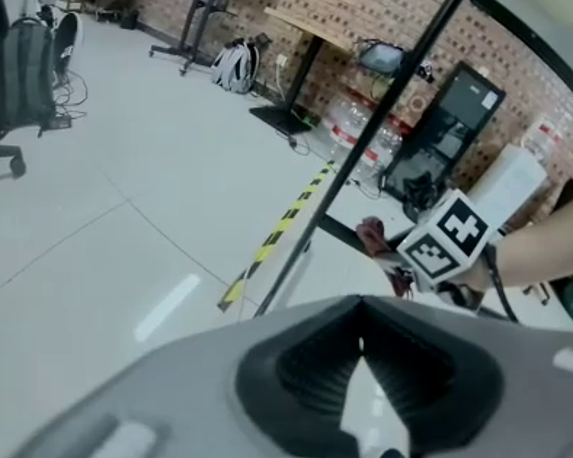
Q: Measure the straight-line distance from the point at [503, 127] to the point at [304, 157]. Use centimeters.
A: I'd say 156.1 centimeters.
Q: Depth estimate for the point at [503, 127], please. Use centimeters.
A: Approximately 101.7 centimeters.
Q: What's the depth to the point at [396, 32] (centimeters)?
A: It's about 106.5 centimeters away.
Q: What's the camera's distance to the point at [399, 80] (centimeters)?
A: 20.8 centimeters, roughly.
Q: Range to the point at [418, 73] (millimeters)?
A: Its depth is about 1007 millimeters.
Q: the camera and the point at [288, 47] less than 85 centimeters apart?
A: Nope.
